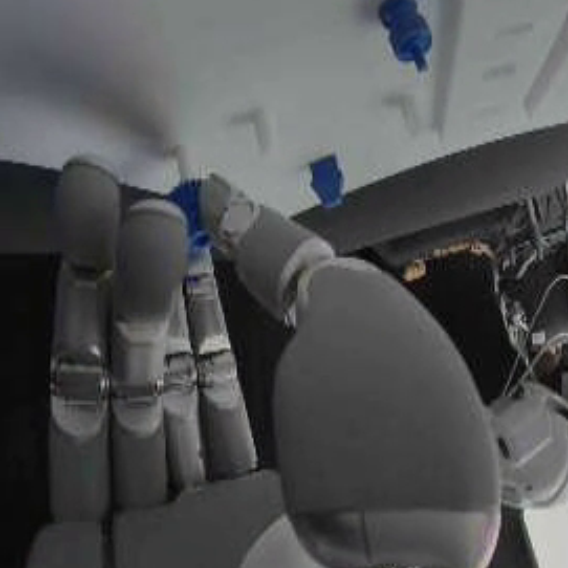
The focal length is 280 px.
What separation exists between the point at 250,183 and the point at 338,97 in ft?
0.261

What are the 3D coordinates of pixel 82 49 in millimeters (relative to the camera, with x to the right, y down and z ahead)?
(-57, -57, 59)

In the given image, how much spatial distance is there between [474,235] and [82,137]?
4.733ft

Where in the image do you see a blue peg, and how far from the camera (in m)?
(403, 24), 0.074 m

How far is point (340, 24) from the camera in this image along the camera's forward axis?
0.083m

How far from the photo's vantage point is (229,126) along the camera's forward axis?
0.122 meters

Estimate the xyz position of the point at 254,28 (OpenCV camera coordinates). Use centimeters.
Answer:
(-0.8, -6.6, 7.7)

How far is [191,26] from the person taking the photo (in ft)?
0.228

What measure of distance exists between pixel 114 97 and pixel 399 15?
0.324 feet

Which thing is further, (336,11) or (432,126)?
(432,126)

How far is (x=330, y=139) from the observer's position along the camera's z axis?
15.7 centimetres

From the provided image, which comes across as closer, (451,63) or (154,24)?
(154,24)

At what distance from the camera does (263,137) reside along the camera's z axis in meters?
0.115

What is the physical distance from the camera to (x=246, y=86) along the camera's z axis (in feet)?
0.334

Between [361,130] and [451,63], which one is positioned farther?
[361,130]

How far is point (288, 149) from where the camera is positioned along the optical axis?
0.157m

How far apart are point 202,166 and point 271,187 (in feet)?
0.216

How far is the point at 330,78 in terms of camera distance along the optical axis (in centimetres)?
10.9
